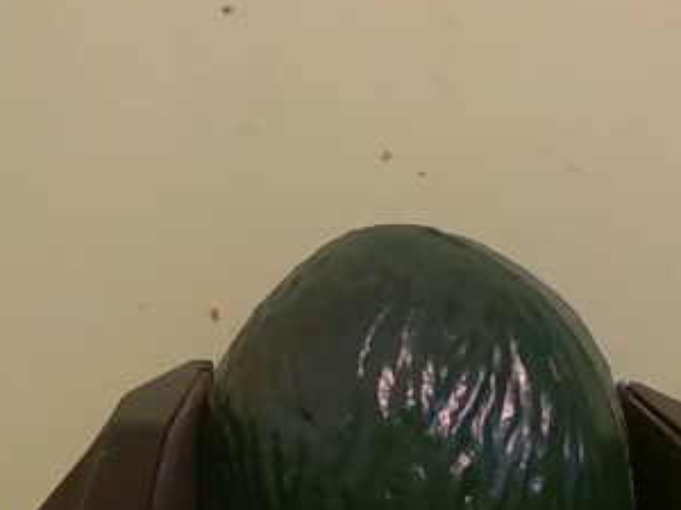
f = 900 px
What is the distance between the camera and the surface at (146, 250) (cm)? Answer in a sentence. -> The depth is 16.3 cm.
How far apart, point to point, are the surface at (146, 250) and the surface at (450, 404) (cm)? Tell me briefly. -> roughly 8.2 cm
From this vantage point, how far off is the surface at (675, 78) (cm)? Answer in a sentence. -> It's roughly 16.8 cm from the lens.
The surface at (200, 243) is less than 10 cm from camera, true? -> no
From the camera's point of view, is the surface at (169, 393) or the surface at (37, 400) farther away? Tell me briefly. -> The surface at (37, 400), I'd say.
How far away does the surface at (450, 404) sit from the point where this was shot (cm)? Tell me briefly. -> 9.9 cm, roughly.
Next, the distance between the surface at (169, 393) and the surface at (561, 422). (in cm) Tell me briefly. -> Straight line: 4.8 cm.
Where along the depth axis is the surface at (561, 422), counting from the camera (cm)? Answer in a sentence. -> It's about 10.1 cm away.
